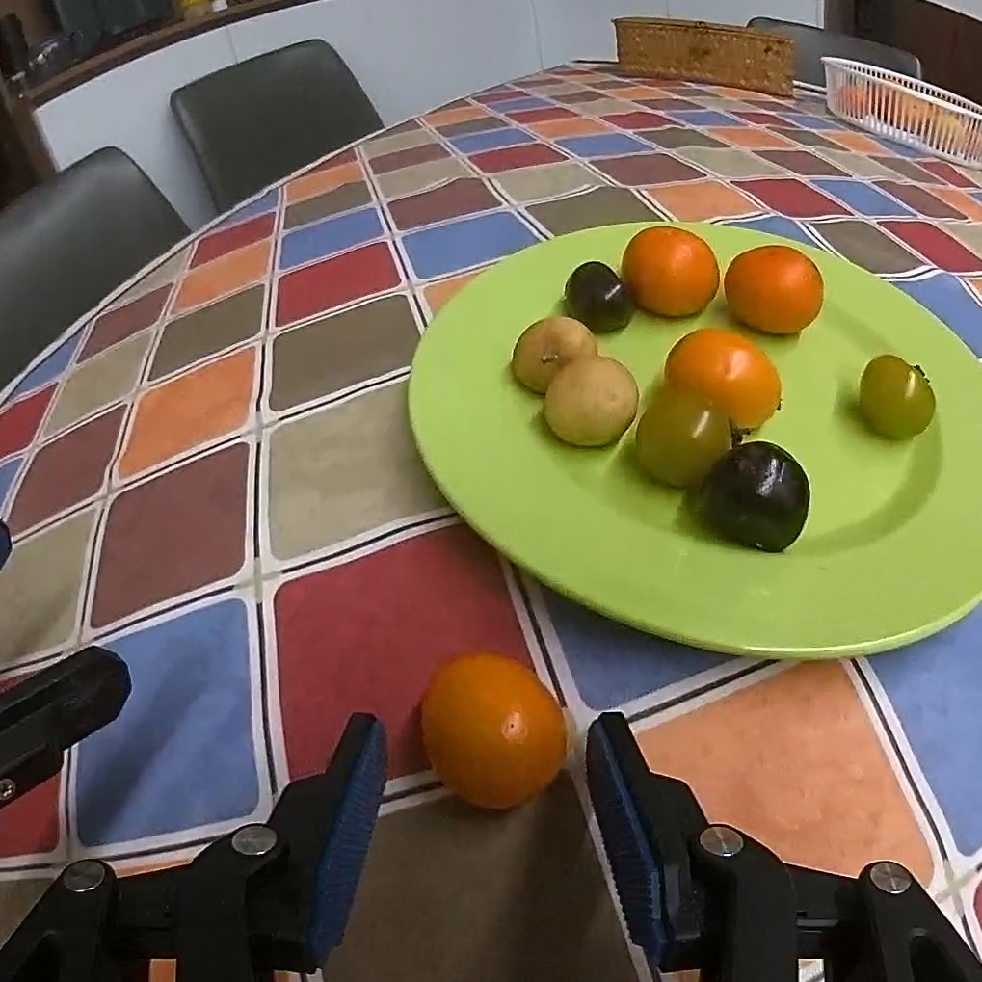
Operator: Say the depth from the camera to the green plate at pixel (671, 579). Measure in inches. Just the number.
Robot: 5.4
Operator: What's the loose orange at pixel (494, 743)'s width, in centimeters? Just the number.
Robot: 2.9
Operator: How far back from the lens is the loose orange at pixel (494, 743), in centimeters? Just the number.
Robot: 11.2
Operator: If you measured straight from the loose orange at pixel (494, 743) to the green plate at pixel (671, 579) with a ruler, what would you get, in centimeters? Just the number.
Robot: 5.8
